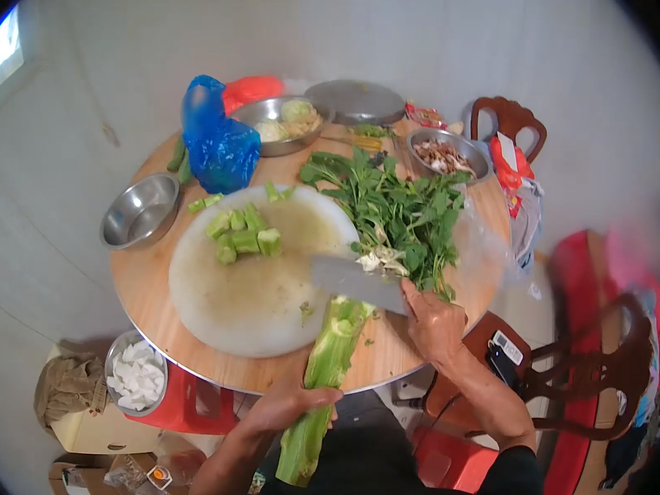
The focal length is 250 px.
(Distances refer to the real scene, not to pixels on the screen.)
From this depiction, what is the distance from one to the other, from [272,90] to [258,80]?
0.291 feet

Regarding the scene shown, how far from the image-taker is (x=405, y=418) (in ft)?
2.94

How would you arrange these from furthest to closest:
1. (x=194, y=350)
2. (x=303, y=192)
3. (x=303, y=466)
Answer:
(x=303, y=192) → (x=194, y=350) → (x=303, y=466)

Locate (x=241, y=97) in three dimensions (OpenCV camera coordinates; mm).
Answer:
(-354, -623, 868)

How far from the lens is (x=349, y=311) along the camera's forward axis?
1.150 ft

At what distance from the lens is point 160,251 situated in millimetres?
548

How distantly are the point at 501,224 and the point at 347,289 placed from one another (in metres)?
0.55

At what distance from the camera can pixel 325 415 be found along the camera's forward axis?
0.883ft

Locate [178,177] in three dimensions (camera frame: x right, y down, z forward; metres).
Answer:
(-0.409, -0.195, 0.586)

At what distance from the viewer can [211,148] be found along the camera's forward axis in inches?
20.74

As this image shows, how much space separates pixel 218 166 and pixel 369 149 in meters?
0.46

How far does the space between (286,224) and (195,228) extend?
229 millimetres

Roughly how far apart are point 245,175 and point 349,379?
0.55m

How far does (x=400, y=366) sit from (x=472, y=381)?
13.9 cm

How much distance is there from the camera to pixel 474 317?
0.46 meters

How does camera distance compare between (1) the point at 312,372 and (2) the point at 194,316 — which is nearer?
(1) the point at 312,372

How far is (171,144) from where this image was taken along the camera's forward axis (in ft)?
2.55

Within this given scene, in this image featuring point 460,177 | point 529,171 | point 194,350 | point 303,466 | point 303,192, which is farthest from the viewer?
point 529,171

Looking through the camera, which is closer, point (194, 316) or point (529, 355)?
point (194, 316)

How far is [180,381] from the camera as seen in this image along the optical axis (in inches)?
23.49

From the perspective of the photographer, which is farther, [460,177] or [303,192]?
[303,192]

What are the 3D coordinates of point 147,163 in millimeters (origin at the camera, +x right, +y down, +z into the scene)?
(-675, -320, 730)

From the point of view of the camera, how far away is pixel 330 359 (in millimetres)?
309
